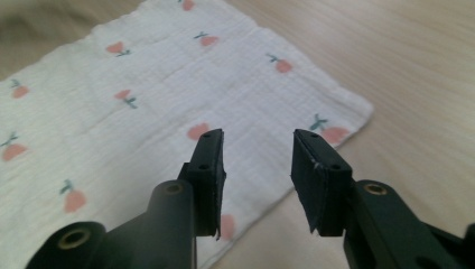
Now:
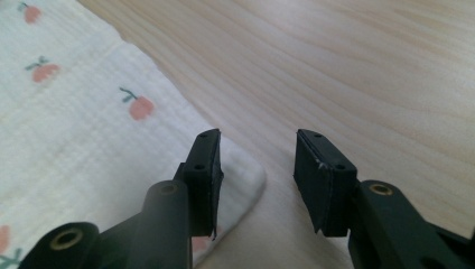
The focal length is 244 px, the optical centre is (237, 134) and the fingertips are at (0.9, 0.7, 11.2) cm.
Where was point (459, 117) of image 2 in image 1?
out of view
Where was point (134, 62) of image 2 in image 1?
[273, 39]
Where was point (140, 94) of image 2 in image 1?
[282, 58]
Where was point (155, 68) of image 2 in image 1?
[289, 44]
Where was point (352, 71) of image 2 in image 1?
[425, 58]
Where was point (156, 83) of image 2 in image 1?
[292, 53]
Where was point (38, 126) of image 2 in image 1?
[211, 72]
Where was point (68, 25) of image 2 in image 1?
[217, 14]
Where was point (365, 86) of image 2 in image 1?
[436, 67]
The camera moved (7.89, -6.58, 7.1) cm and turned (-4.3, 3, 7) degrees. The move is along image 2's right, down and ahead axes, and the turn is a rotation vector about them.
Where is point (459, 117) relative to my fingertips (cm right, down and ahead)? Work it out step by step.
Match in image 1: out of view, so can't triangulate
Depth by eye ≈ 11.9 cm
Right of the camera ≈ 11.0 cm
Down from the camera ≈ -0.8 cm
From the fingertips = (right, down, depth) - fingertips = (11.0, -0.8, 11.9) - (0.9, 0.7, 11.2) = (10.1, -1.5, 0.7) cm
Between the fingers? no
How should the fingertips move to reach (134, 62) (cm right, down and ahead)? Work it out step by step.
Match in image 1: (273, 39)
Lens distortion: small
Without the rotation = (273, 39) rotated by (4.3, -3, -7) degrees = (248, 15)
Disparity in x = 248 - 134 = 114 px
Pixels from centre = 248 - 237 = 11 px
Depth = (focal length · move right - pixels from centre · move ahead) / disparity = (244 · 7.89 - 11 · 7.1) / 114 = (1925.16 - 78.1) / 114 = 1847.06 / 114 = 16.2 cm
Right of the camera = (x - centre x) · depth / focal length = (134 - 237) · 16.2 / 244 = -6.8 cm
Down from the camera = (y - centre y) · depth / focal length = (62 - 134) · 16.2 / 244 = -4.8 cm
From the fingertips = (right, down, depth) - fingertips = (-6.8, -4.8, 16.2) - (0.9, 0.7, 11.2) = (-7.7, -5.5, 5.0) cm
Between the fingers? no
